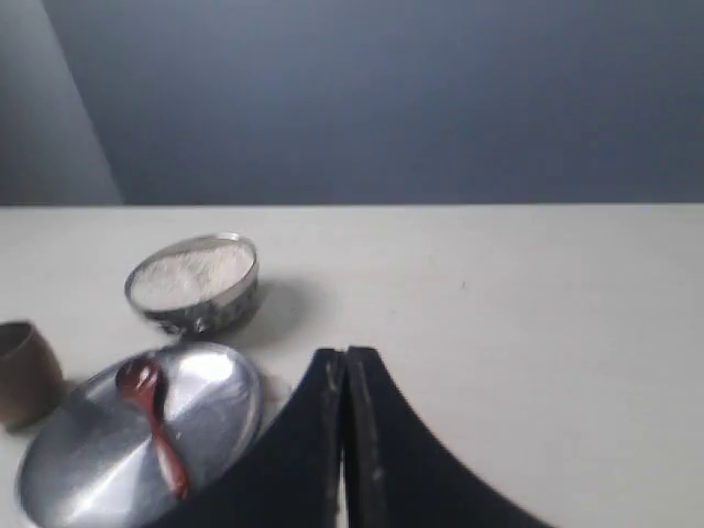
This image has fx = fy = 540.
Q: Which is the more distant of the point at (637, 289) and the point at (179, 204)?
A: the point at (179, 204)
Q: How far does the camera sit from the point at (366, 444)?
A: 7.9 centimetres
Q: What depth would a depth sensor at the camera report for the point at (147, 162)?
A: 119.1 centimetres
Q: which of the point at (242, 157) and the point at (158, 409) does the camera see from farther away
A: the point at (242, 157)
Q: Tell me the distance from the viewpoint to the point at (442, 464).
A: 7.4 centimetres
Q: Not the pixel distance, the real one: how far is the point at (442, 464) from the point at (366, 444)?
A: 1.2 centimetres
